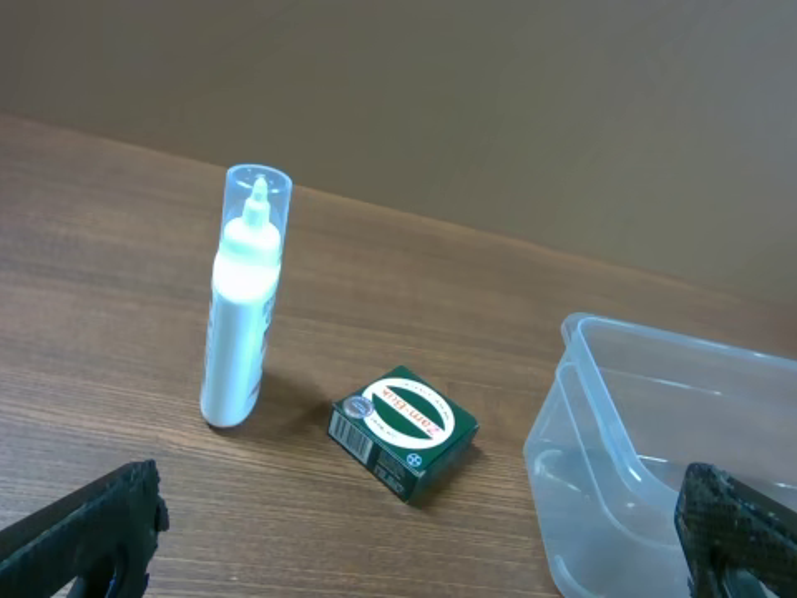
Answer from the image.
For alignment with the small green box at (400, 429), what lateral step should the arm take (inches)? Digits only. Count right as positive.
-0.5
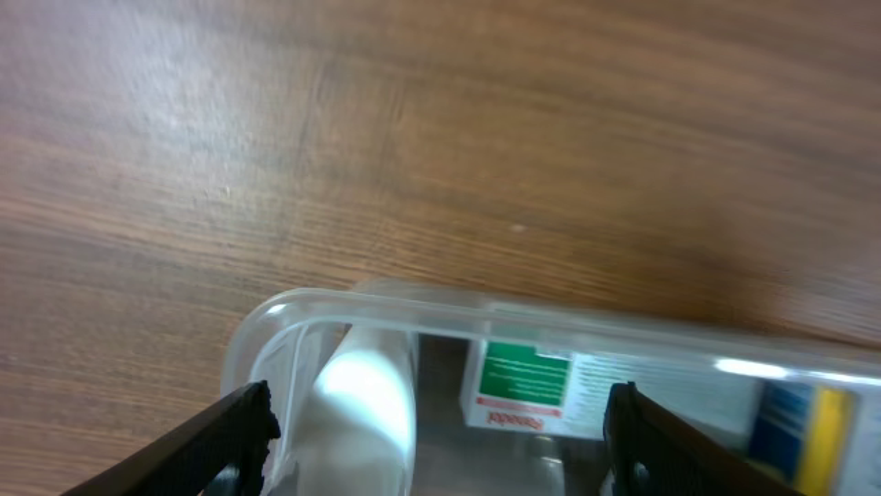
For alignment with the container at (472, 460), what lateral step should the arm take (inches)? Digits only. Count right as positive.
0.6
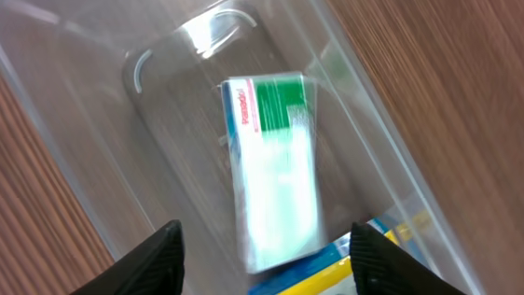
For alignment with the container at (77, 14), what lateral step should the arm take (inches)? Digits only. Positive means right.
-5.8
